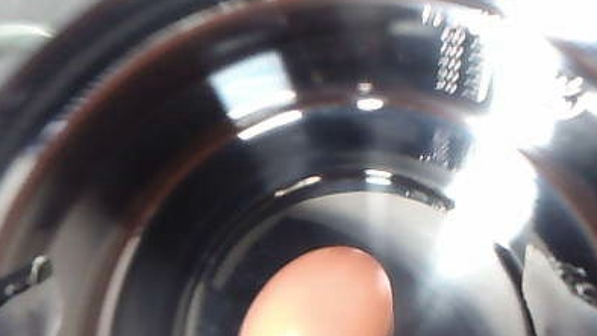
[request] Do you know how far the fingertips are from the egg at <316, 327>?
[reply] About 80 mm.
